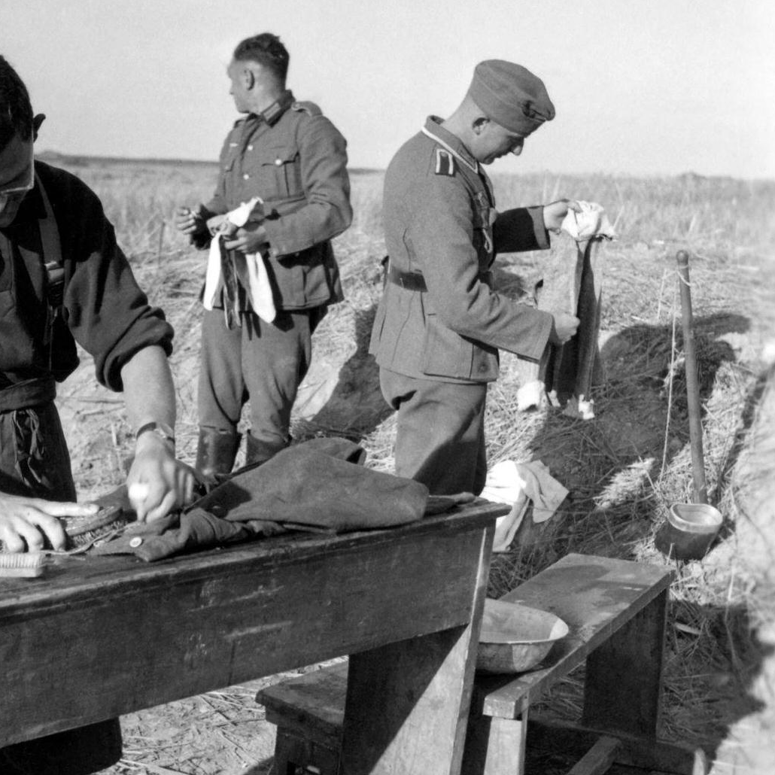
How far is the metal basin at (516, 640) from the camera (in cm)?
346.1
